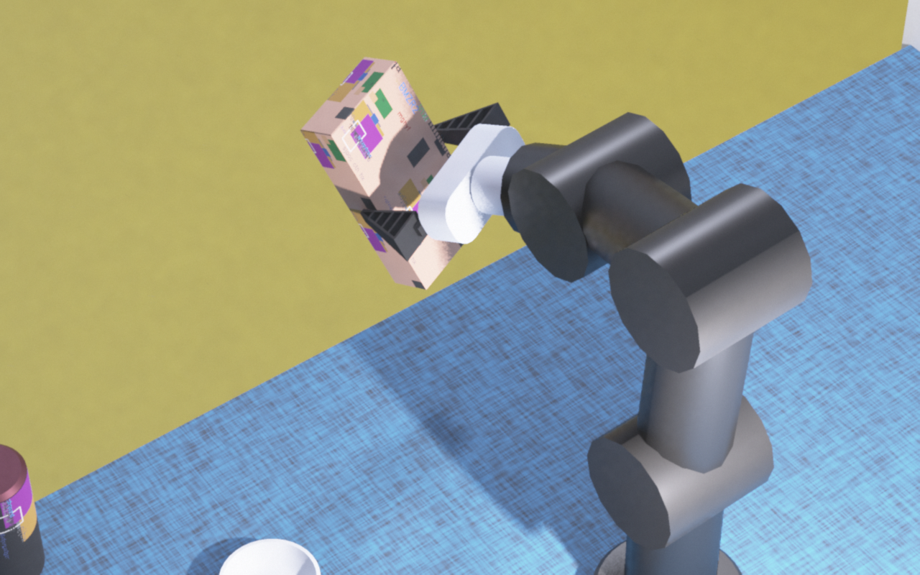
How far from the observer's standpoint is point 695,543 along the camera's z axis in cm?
193.0

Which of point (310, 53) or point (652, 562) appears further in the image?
point (310, 53)

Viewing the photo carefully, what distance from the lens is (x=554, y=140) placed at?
3494 millimetres

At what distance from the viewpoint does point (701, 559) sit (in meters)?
1.949

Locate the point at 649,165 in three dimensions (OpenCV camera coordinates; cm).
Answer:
(14.4, -9.3, 191.1)

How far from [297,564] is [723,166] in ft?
2.055

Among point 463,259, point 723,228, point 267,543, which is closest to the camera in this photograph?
point 723,228

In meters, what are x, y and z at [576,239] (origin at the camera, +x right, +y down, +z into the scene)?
(0.088, -0.036, 1.894)

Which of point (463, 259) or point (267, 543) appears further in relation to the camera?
point (463, 259)

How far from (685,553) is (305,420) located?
418 mm

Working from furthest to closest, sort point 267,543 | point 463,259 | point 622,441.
point 463,259, point 267,543, point 622,441

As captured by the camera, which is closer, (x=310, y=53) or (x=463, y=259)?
(x=463, y=259)

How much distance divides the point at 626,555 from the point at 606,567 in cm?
5.6

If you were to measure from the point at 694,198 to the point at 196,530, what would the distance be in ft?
1.968

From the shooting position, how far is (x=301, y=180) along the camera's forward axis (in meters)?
3.440

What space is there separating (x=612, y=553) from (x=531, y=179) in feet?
1.115

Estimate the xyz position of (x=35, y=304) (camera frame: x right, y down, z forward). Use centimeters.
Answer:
(-55.4, 2.2, 328.0)

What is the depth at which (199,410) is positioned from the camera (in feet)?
10.332

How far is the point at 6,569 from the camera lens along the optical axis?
2.045 metres

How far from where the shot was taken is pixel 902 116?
97.42 inches

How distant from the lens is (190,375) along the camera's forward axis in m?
3.190

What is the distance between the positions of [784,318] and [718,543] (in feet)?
1.252

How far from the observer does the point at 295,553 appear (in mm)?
2079
